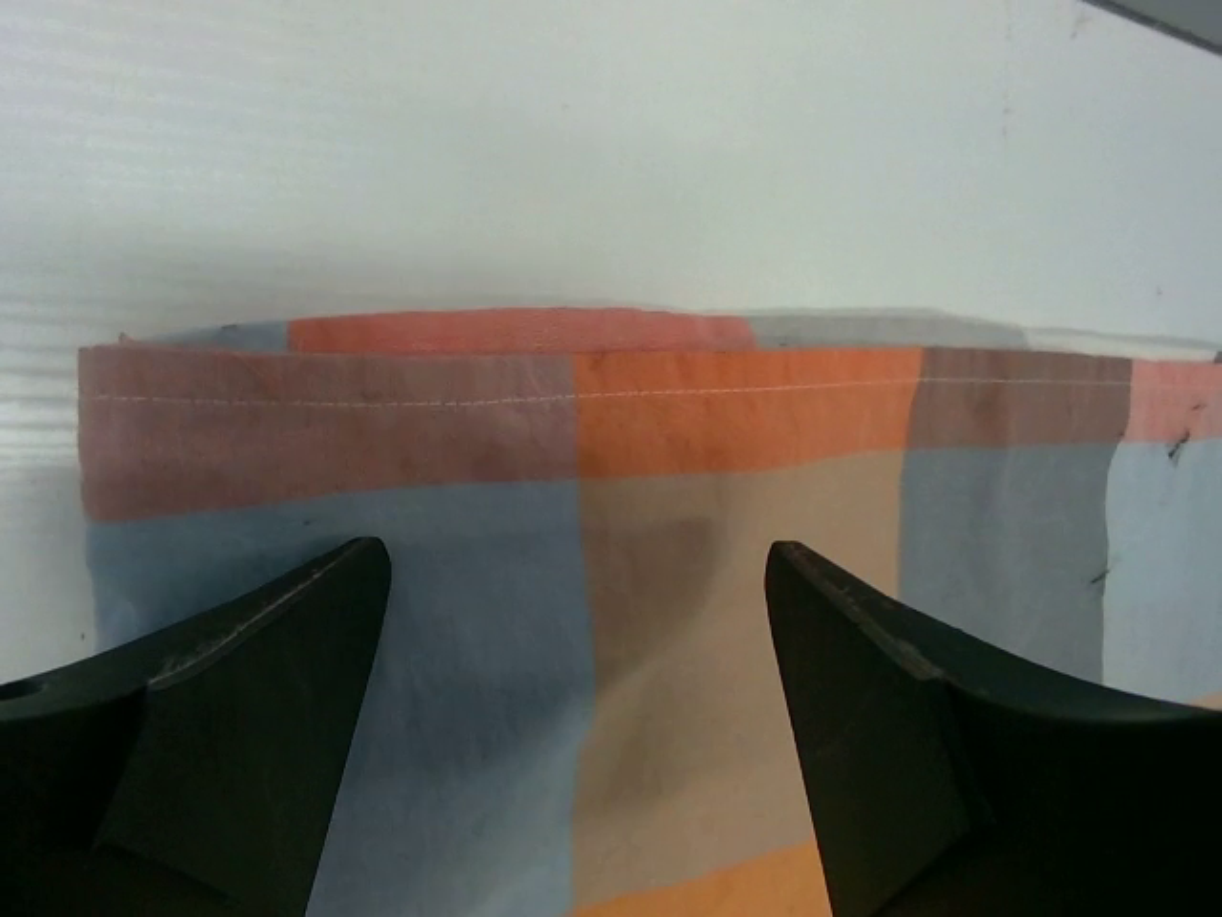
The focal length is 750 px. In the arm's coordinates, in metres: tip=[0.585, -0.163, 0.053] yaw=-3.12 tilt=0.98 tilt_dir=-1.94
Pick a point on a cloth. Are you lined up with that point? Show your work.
Cloth: pixel (579, 482)
Spot straight below the gripper: (538, 546)
Gap right in the image ≈ 0.009 m
Gap up in the image ≈ 0.014 m
Image right, in the arm's axes = (cos(yaw), sin(yaw)) = (cos(-3.12), sin(-3.12)) = (-1.000, -0.022)
Image up, in the arm's axes = (-sin(yaw), cos(yaw)) = (0.022, -1.000)
Move = gap right × image right + gap up × image up = 0.009 × (-1.000, -0.022) + 0.014 × (0.022, -1.000) = (-0.009, -0.014) m
Target = tip + move = (0.585, -0.163) + (-0.009, -0.014) = (0.576, -0.177) m
Distance to move = √((-0.009)² + (-0.014)²) = 0.017 m
Lined up (within 0.02 m)? 0.017 < 0.02, so yes
